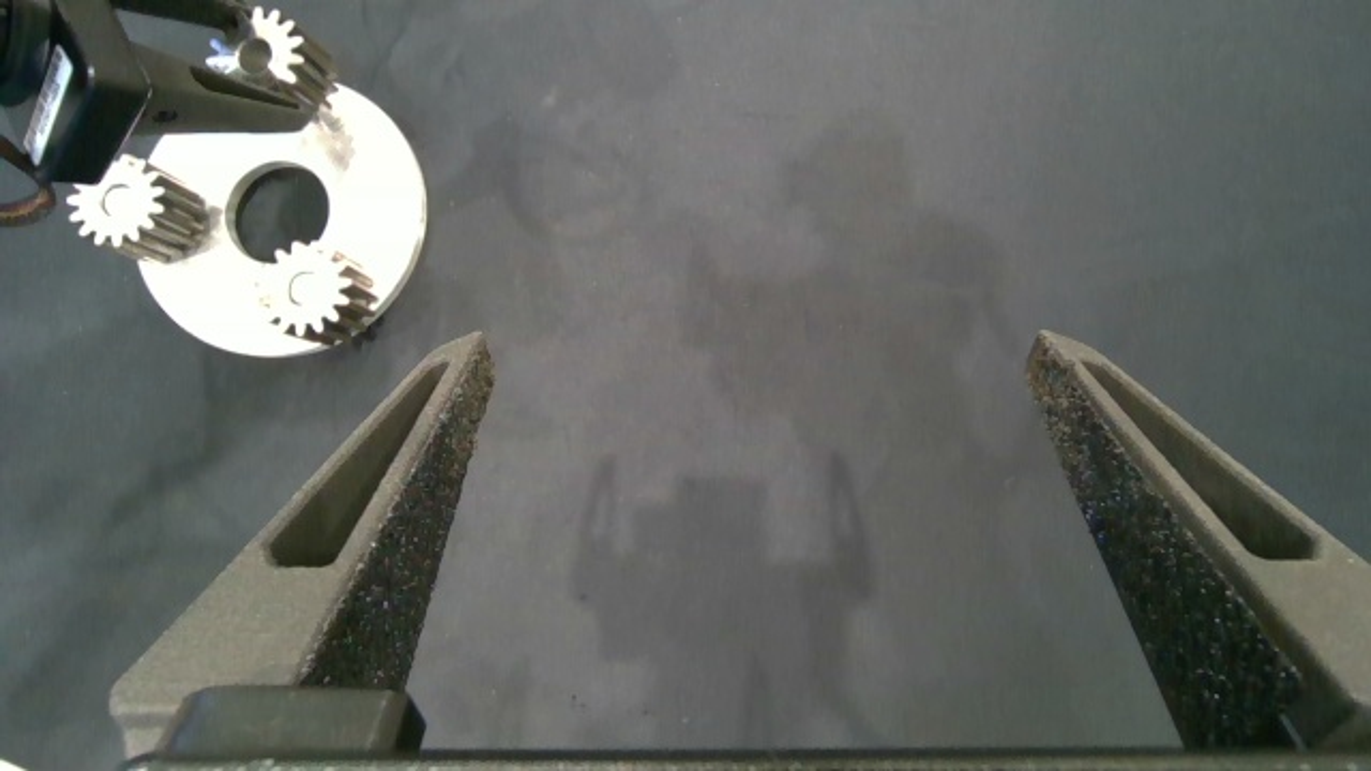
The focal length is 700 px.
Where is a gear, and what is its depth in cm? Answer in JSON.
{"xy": [140, 213], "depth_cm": 30.5}
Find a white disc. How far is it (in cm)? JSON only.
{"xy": [350, 146], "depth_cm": 33.3}
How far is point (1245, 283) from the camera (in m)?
0.325
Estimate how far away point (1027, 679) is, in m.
0.306
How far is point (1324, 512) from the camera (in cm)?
31.2
